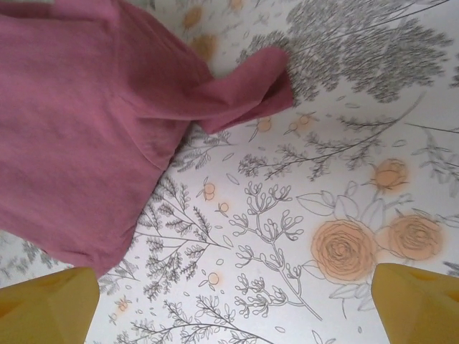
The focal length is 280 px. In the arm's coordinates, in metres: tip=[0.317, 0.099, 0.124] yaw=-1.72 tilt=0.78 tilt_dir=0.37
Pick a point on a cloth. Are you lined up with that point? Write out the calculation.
Cloth: at (104, 92)
Going straight down, the gripper lands at: (303, 255)
Gap right in the picture ≈ -0.077 m
Gap up in the picture ≈ 0.089 m
Picture right, in the arm's axes = (cos(yaw), sin(yaw)) = (cos(-1.72), sin(-1.72)) = (-0.149, -0.989)
Picture up, in the arm's axes = (-sin(yaw), cos(yaw)) = (0.989, -0.149)
Move = gap right × picture right + gap up × picture up = -0.077 × (-0.149, -0.989) + 0.089 × (0.989, -0.149) = (0.099, 0.063) m
Target = tip + move = (0.317, 0.099) + (0.099, 0.063) = (0.416, 0.162) m
Distance to move = √(0.099² + 0.063²) = 0.117 m
Lined up (within 0.02 m)? 0.117 ≥ 0.02, so no
